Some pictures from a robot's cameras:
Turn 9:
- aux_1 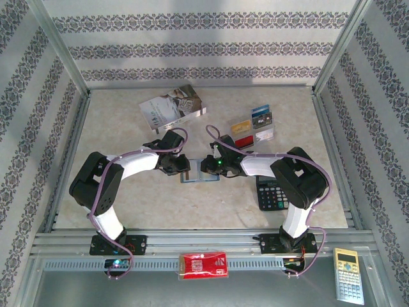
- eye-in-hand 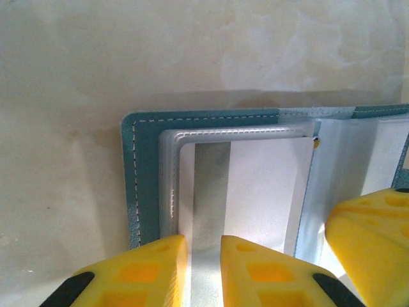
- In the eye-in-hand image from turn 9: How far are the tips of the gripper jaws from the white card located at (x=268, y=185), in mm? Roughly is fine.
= 35
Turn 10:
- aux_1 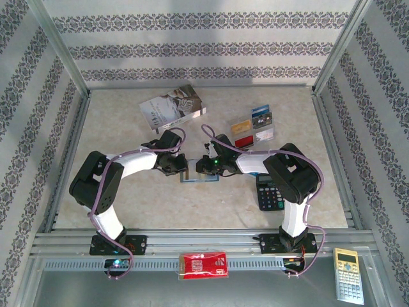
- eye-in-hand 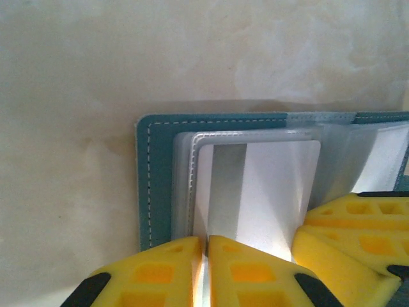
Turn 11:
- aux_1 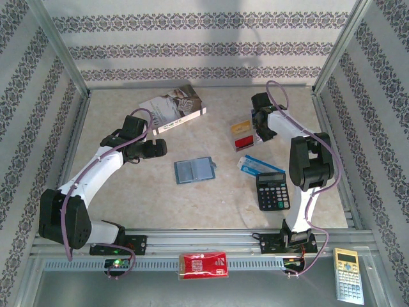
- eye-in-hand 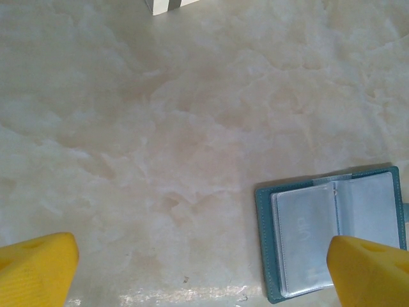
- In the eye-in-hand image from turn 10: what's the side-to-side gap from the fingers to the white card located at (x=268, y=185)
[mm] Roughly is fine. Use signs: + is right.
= 26
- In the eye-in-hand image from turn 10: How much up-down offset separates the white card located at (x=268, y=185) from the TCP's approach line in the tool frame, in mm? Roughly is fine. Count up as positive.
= 18
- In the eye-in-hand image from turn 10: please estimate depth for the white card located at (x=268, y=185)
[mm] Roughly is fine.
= 98
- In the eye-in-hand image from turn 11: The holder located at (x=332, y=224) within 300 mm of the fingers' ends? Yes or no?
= Yes
